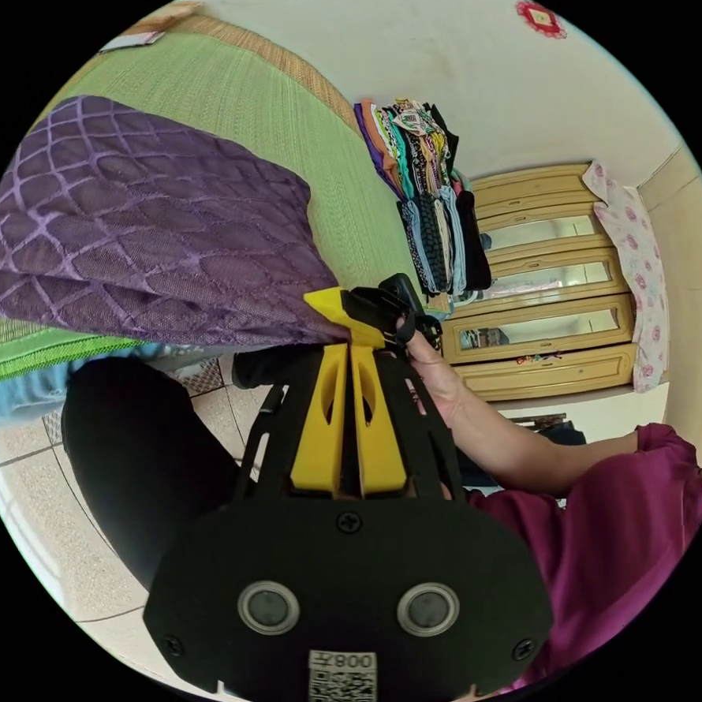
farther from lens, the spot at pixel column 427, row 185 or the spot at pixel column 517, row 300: The spot at pixel column 517, row 300
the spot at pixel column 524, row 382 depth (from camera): 1.87 m
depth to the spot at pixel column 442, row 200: 0.95 m
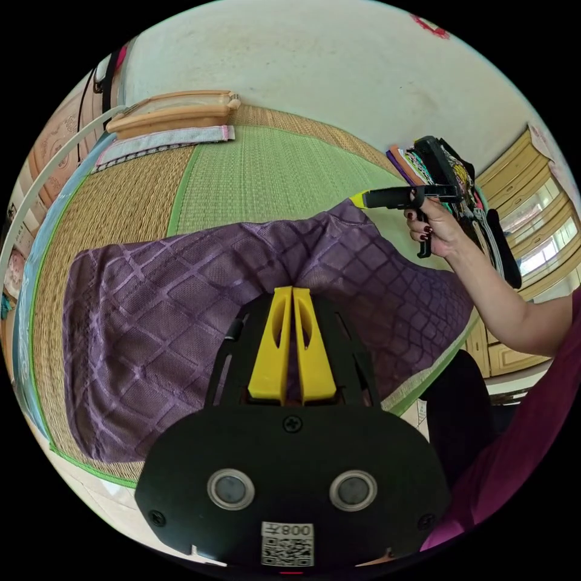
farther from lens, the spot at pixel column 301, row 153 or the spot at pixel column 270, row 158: The spot at pixel column 301, row 153
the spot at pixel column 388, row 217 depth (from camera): 0.50 m
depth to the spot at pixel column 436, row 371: 0.33 m
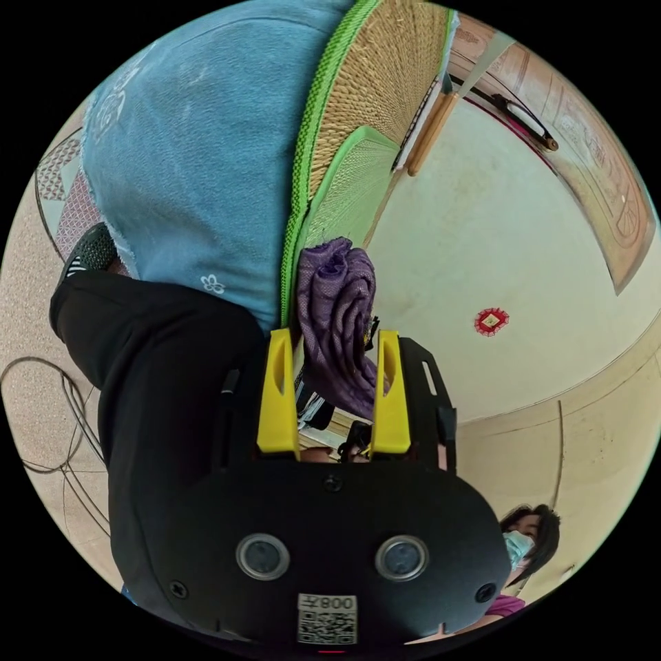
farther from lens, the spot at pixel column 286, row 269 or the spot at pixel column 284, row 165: The spot at pixel column 286, row 269
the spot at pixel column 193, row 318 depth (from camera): 0.26 m
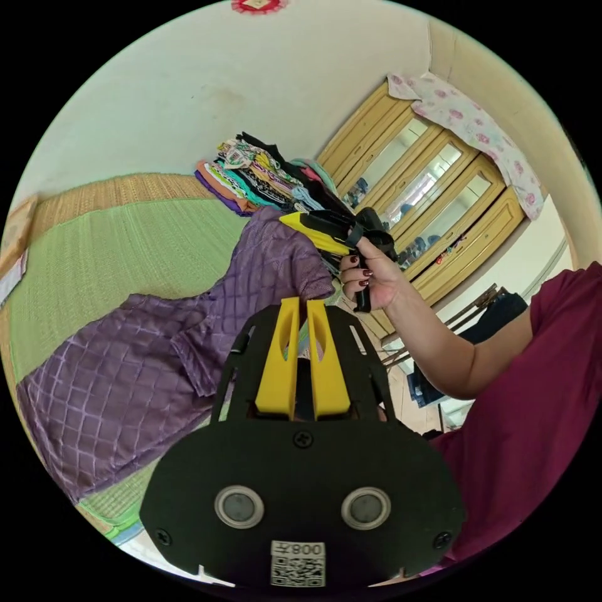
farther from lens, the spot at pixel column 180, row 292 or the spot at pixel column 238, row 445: The spot at pixel column 180, row 292
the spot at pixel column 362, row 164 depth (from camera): 1.56 m
